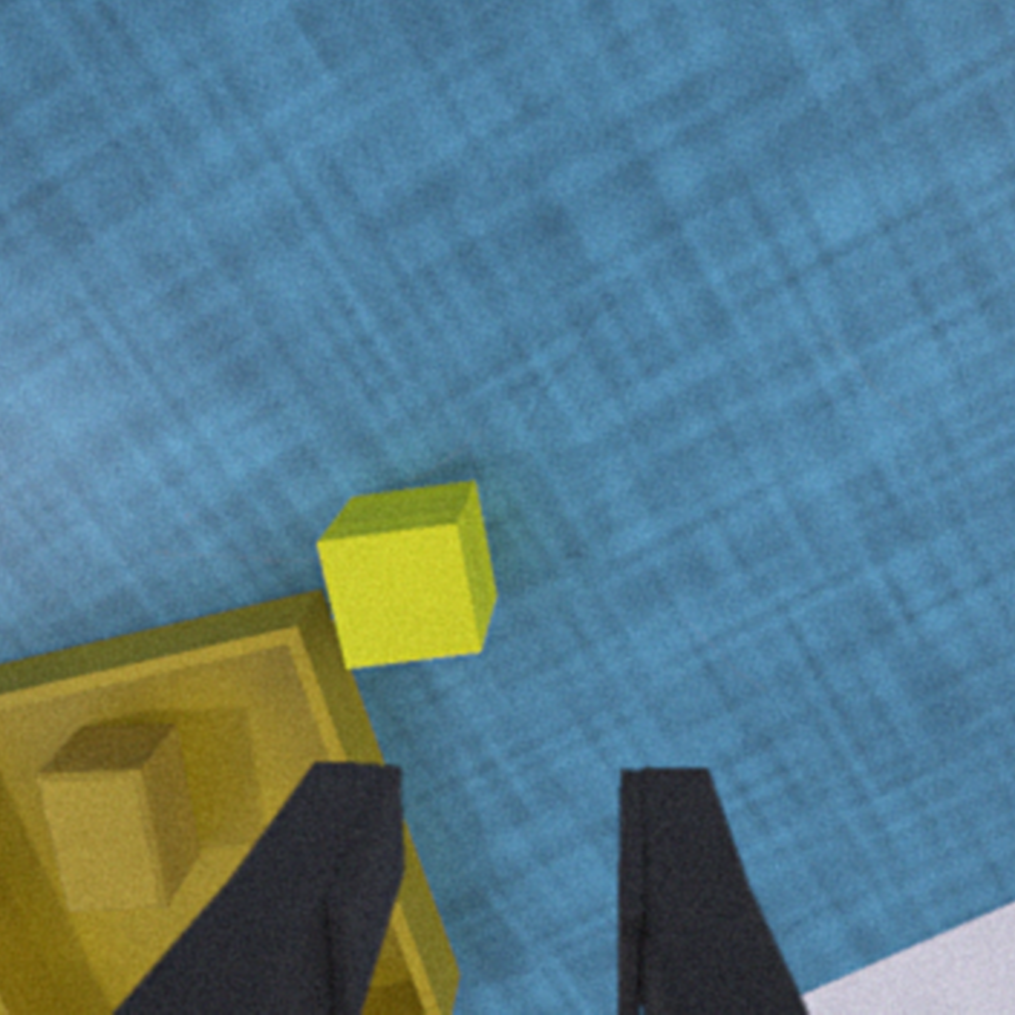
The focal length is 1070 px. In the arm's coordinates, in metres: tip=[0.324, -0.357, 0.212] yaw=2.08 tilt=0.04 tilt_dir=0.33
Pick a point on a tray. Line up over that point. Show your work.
Tray: at (229, 771)
Spot straight below the gripper: (576, 434)
Error right in the image ≈ -0.089 m
Error up in the image ≈ -0.091 m
Image right, in the arm's axes = (cos(yaw), sin(yaw)) = (cos(2.08), sin(2.08)) = (-0.487, 0.873)
Image up, in the arm's axes = (-sin(yaw), cos(yaw)) = (-0.873, -0.487)
Move = error right × image right + error up × image up = -0.089 × (-0.487, 0.873) + (-0.091) × (-0.873, -0.487) = (0.123, -0.033) m
Goal = tip + move = (0.324, -0.357) + (0.123, -0.033) = (0.447, -0.390) m
Length of the move = √(0.123² + (-0.033)²) = 0.127 m
Lined up before the move (within 0.02 m)? 0.127 ≥ 0.02, so no
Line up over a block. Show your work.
Block: at (410, 575)
Spot straight below the gripper: (576, 434)
Error right in the image ≈ -0.034 m
Error up in the image ≈ -0.024 m
Image right, in the arm's axes = (cos(yaw), sin(yaw)) = (cos(2.08), sin(2.08)) = (-0.487, 0.873)
Image up, in the arm's axes = (-sin(yaw), cos(yaw)) = (-0.873, -0.487)
Move = error right × image right + error up × image up = -0.034 × (-0.487, 0.873) + (-0.024) × (-0.873, -0.487) = (0.038, -0.018) m
Goal = tip + move = (0.324, -0.357) + (0.038, -0.018) = (0.362, -0.375) m
Length of the move = √(0.038² + (-0.018)²) = 0.042 m
Lined up before the move (within 0.02 m)? 0.042 ≥ 0.02, so no
